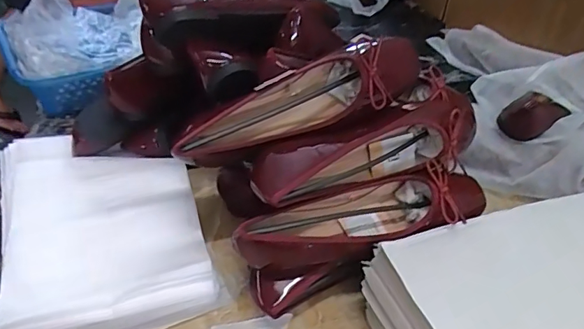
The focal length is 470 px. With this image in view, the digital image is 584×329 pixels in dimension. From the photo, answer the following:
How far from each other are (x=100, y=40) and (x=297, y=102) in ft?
1.758

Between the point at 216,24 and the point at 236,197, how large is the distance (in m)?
0.201

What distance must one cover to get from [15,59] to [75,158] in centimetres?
23.4

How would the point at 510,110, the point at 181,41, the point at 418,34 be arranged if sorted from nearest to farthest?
the point at 181,41 → the point at 510,110 → the point at 418,34

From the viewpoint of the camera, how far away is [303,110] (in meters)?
0.476

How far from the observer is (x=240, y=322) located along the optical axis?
0.473m

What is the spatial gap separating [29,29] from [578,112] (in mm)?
821

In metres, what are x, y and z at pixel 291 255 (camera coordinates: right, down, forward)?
(0.000, 0.086, 0.450)

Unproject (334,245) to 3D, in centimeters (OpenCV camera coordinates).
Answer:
(4.0, 7.5, 43.8)

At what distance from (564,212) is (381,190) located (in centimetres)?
17.8

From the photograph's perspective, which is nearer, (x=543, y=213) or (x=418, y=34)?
(x=543, y=213)

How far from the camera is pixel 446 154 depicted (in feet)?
1.557

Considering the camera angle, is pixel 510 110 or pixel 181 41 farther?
pixel 510 110

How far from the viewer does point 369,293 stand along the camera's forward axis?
44.9 centimetres

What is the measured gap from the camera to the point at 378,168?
493 mm

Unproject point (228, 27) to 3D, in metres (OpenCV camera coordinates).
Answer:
(-0.070, -0.150, 0.519)

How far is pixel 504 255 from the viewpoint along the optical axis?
0.436 m

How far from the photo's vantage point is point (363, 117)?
46.1 cm

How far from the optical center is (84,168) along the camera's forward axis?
1.969 feet

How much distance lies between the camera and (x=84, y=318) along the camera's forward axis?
0.420 meters

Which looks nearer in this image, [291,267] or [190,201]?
[291,267]

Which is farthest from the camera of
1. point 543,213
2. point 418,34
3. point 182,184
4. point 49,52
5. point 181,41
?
point 418,34

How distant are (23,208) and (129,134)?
154 mm
